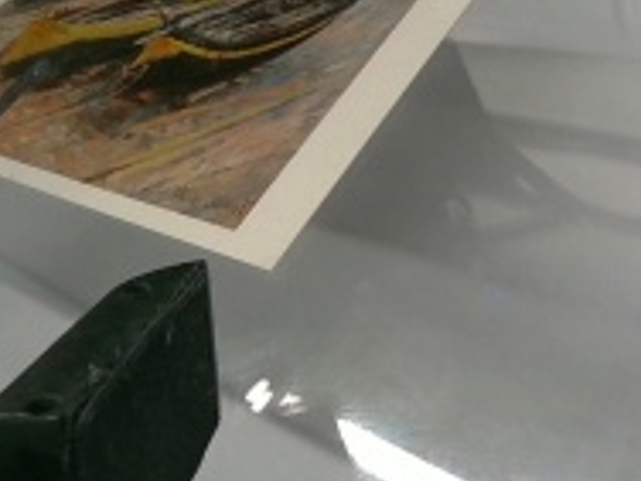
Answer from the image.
Question: Figure out whether point (15, 220) or point (335, 472) is nearer the camera. Tell me briefly.
Answer: point (335, 472)

Question: Tell which is farther away: point (410, 448) or point (363, 274). Tell me briefly.
Answer: Point (363, 274), I'd say.

Question: Please tell me the depth of the sheet near (591, 295) as seen from the camera. I need it in mm. Tell me briefly.
Answer: The camera is 162 millimeters from the sheet near (591, 295).

Question: From this vantage point, how far off is point (383, 404)? I need it in mm. Tell me briefly.
Answer: Estimated at 170 millimeters.

Question: Compute the norm of the vector from the sheet near (591, 295) to point (335, 472). I need it in mm. Tell me briefly.
Answer: Somewhere around 70 millimeters.

Question: how far away is point (421, 370) from the camera in this shot
I need it in mm. Tell me briefly.
Answer: I'd estimate 172 millimeters.

Question: Point (363, 274) is how far from point (15, 220)? I need it in mm. Tell me briefly.
Answer: approx 154 millimeters

